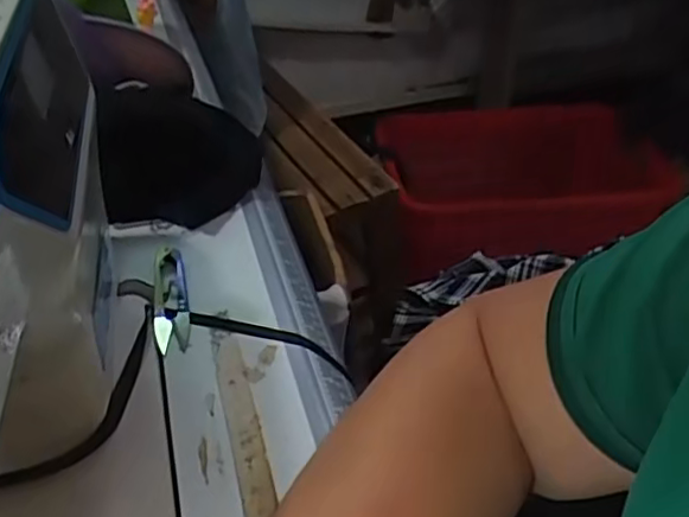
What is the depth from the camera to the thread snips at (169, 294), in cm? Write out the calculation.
Edges: (164, 247), (164, 355)
Real size across the line of sight ≈ 7.5 cm
Size in pixels = 355 - 247 = 108 px
Focal length ≈ 720 px
Distance from the camera = focal length · real size / size in pixels = 720 · 7.5 / 108 = 50.0 cm
